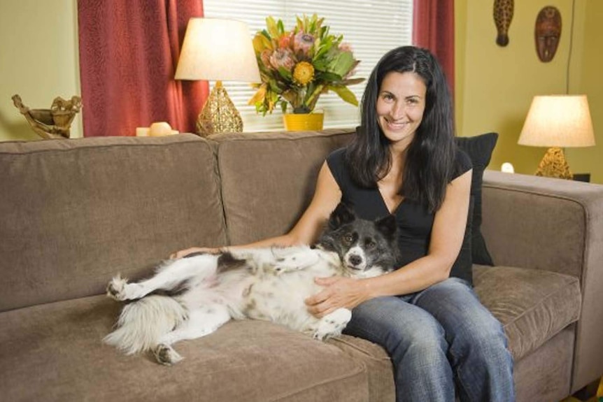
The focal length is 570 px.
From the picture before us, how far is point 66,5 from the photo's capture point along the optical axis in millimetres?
2586

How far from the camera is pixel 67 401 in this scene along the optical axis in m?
1.23

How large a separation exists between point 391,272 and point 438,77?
2.16 feet

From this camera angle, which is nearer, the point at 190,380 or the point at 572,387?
the point at 190,380

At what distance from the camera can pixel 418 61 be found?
1.83m

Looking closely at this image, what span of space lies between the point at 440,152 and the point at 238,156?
770 millimetres

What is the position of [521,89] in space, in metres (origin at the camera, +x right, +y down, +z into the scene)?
(1.78, -0.91, 4.59)

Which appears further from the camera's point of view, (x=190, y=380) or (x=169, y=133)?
(x=169, y=133)

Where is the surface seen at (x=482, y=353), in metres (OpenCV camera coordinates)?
(0.49, 0.42, 1.55)

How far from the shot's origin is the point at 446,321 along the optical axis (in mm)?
1643

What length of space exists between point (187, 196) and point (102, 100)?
930mm

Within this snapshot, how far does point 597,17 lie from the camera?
183 inches

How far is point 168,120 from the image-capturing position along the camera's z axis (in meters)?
2.84

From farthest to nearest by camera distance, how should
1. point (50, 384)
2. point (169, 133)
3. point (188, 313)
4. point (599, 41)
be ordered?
point (599, 41)
point (169, 133)
point (188, 313)
point (50, 384)

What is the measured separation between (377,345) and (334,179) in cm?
65

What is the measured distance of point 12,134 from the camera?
254 cm

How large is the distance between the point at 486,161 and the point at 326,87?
98cm

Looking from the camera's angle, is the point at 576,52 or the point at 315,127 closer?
the point at 315,127

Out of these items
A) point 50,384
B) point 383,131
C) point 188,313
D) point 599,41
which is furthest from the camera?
point 599,41

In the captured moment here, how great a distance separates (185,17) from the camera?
287cm

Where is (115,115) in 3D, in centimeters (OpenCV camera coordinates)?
(-89, -41, 269)

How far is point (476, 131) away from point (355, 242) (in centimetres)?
290

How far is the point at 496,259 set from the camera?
2.37m
